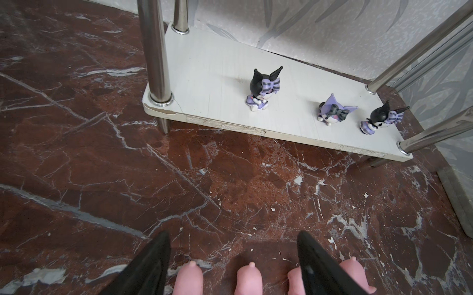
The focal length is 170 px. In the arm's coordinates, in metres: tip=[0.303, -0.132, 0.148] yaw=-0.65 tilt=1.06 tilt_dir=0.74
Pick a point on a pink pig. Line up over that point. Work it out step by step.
Pink pig: at (248, 274)
Going straight down, the gripper lands at: (199, 252)
Error right in the image: about 0.056 m
Error up in the image: about -0.022 m
Image right, in the arm's axes = (cos(yaw), sin(yaw)) = (cos(-0.65), sin(-0.65)) = (0.796, -0.605)
Image up, in the arm's axes = (-sin(yaw), cos(yaw)) = (0.605, 0.796)
Move = error right * image right + error up * image up = 0.056 * (0.796, -0.605) + (-0.022) * (0.605, 0.796) = (0.031, -0.051) m
New position = tip + move = (0.303, -0.132) + (0.031, -0.051) = (0.334, -0.183) m
Distance to move = sqrt(0.031^2 + (-0.051)^2) = 0.060 m
Lined up already (within 0.02 m)? 0.060 >= 0.02, so no
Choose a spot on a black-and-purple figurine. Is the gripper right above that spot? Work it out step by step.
Black-and-purple figurine: at (383, 117)
Going straight down, the gripper lands at: (199, 252)
Error right in the image: about 0.273 m
Error up in the image: about 0.180 m
Image right, in the arm's axes = (cos(yaw), sin(yaw)) = (cos(-0.65), sin(-0.65)) = (0.796, -0.605)
Image up, in the arm's axes = (-sin(yaw), cos(yaw)) = (0.605, 0.796)
Move = error right * image right + error up * image up = 0.273 * (0.796, -0.605) + 0.180 * (0.605, 0.796) = (0.326, -0.022) m
New position = tip + move = (0.303, -0.132) + (0.326, -0.022) = (0.629, -0.154) m
Distance to move = sqrt(0.326^2 + (-0.022)^2) = 0.327 m
Lined up (within 0.02 m)? 0.327 >= 0.02, so no
